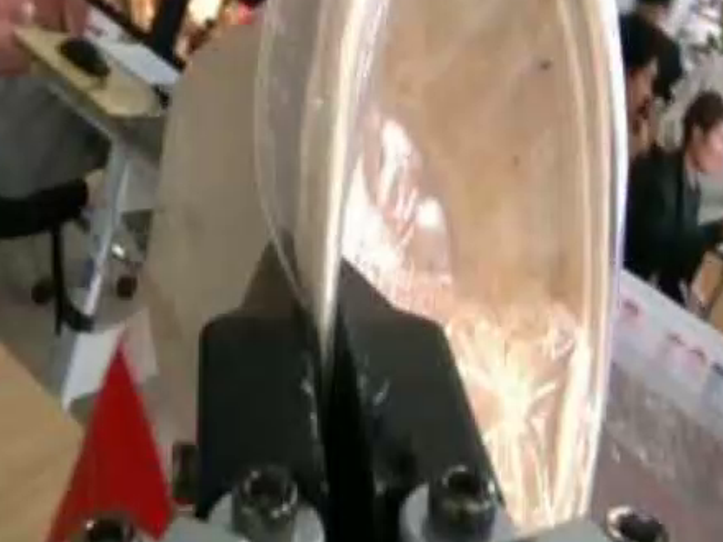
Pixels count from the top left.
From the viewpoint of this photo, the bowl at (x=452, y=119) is 8 in away.
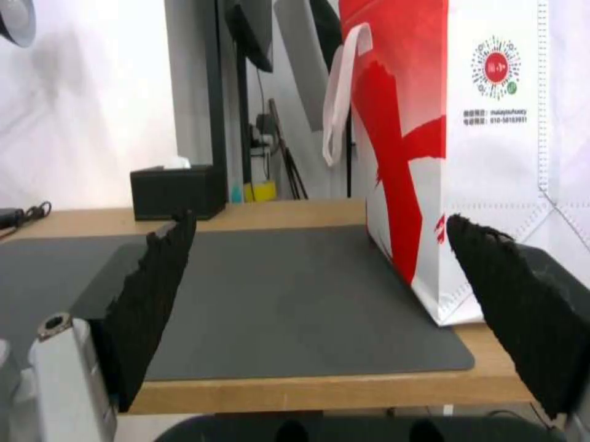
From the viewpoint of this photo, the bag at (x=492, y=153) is 11 in away.
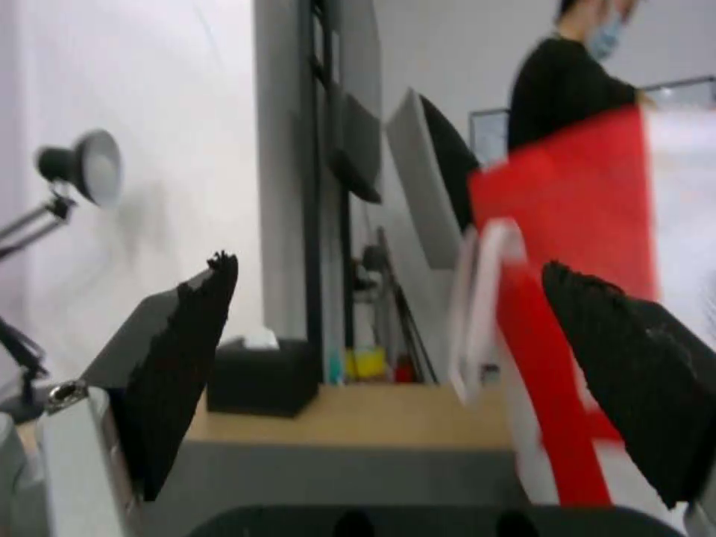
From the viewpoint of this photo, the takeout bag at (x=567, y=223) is 10 in away.
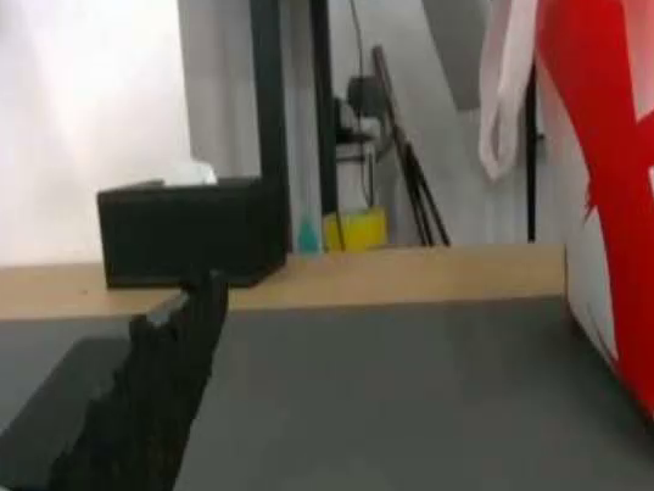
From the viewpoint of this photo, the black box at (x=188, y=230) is 30 in away.
